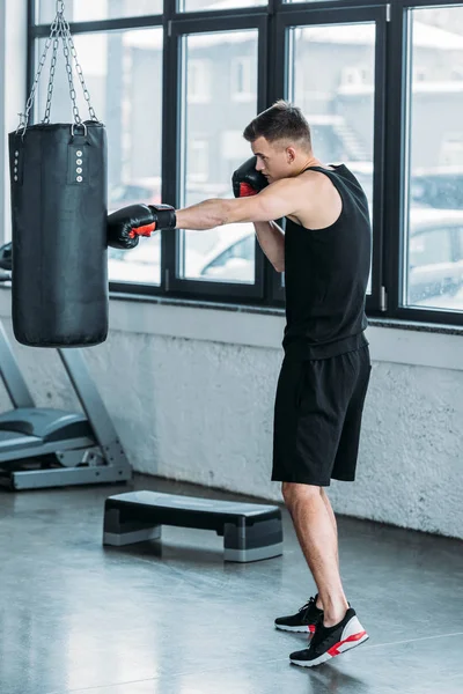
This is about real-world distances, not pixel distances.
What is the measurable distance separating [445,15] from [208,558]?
2449mm

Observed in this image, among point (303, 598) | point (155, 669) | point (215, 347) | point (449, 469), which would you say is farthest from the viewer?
point (215, 347)

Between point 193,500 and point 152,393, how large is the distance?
176 cm

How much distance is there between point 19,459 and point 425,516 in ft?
7.11

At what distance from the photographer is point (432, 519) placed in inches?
274

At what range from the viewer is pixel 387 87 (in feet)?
23.5

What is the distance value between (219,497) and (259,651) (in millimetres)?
2886

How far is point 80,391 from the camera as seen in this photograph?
823cm

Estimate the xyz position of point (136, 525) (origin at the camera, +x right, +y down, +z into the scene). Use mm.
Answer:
(-386, 723, 6703)

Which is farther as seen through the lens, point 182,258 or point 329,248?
point 182,258

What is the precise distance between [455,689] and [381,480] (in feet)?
8.61

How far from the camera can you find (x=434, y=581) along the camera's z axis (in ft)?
19.9

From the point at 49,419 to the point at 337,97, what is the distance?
2.18 metres

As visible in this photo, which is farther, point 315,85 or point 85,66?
point 85,66

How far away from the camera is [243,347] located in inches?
311

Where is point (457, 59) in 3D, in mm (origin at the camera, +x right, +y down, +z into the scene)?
(937, -1191, 6861)

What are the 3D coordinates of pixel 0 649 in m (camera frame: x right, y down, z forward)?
(-0.69, 0.91, 4.97)

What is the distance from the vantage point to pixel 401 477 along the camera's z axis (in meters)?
7.08

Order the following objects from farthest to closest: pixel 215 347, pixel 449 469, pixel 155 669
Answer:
pixel 215 347 > pixel 449 469 > pixel 155 669

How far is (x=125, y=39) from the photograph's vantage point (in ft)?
29.0

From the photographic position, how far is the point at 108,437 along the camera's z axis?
8.23m

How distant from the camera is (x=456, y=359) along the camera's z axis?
676 cm

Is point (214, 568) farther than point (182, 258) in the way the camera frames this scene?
No
